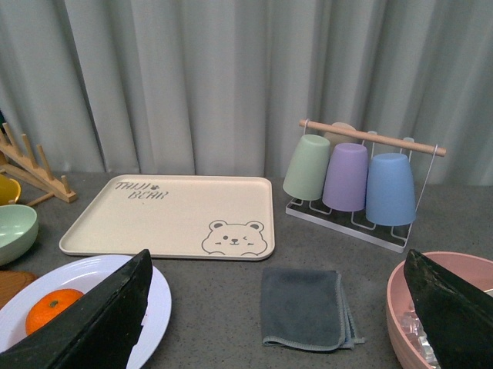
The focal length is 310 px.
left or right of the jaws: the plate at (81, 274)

left

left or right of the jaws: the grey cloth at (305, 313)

right

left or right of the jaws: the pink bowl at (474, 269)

right

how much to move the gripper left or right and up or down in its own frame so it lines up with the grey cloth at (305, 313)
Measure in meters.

right 0.072 meters / down 0.289 meters

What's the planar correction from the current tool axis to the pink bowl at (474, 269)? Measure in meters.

right 0.283 meters / down 0.215 meters

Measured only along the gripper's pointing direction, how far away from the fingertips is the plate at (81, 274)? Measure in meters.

approximately 0.249 meters

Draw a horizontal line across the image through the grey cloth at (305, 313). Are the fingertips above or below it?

above

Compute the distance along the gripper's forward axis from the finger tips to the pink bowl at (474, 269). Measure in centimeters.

approximately 20.9 centimeters

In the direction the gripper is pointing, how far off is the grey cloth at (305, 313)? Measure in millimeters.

approximately 201 millimeters

